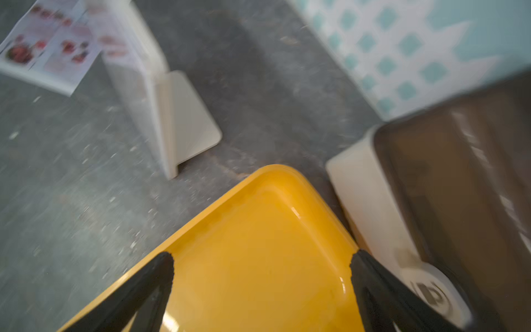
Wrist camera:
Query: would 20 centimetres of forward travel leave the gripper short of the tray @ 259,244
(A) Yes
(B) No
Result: (B)
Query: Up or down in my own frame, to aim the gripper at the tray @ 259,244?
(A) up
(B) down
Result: (B)
